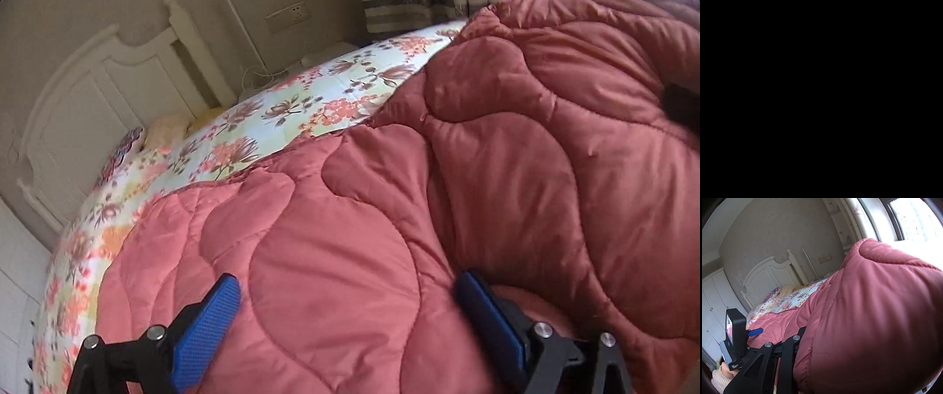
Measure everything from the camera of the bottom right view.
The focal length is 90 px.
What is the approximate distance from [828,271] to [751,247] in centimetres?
142.4

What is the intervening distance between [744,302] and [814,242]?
2.03 m

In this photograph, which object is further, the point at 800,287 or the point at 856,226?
the point at 800,287

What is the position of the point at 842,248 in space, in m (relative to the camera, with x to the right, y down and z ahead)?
(0.256, -0.646, 1.090)

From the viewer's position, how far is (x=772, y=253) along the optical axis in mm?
1145

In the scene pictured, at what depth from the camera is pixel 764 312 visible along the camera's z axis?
0.58 meters

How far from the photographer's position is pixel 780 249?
1.12 metres

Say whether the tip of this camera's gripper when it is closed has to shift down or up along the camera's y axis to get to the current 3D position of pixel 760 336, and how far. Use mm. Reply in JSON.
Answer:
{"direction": "down", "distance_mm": 90}

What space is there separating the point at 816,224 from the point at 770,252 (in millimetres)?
795

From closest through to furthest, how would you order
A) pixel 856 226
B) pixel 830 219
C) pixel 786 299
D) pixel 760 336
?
pixel 760 336 < pixel 856 226 < pixel 786 299 < pixel 830 219

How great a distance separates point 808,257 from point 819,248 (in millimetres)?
194

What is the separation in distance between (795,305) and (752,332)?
274mm

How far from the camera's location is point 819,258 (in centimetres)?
118.0

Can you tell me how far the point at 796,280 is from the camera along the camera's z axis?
131.4 centimetres

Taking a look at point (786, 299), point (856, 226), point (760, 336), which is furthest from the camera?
point (786, 299)

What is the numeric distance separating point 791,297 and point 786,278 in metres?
0.84

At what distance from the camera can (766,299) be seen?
1114mm

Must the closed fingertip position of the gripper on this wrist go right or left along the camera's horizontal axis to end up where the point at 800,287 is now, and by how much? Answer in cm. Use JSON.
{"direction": "left", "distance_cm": 31.8}

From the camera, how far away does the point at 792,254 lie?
1132 mm

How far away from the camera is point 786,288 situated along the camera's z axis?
1256mm

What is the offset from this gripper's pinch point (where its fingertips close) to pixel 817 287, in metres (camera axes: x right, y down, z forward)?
(-0.035, -0.093, 0.405)

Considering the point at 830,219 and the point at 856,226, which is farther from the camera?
the point at 830,219

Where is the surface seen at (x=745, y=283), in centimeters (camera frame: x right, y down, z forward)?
(-155.4, -28.4, 136.6)

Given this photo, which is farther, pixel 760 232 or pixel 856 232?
pixel 760 232

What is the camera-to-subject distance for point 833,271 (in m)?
1.22

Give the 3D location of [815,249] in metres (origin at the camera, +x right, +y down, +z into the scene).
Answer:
(-0.110, -0.642, 1.120)

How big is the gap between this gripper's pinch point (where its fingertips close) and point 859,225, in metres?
0.57
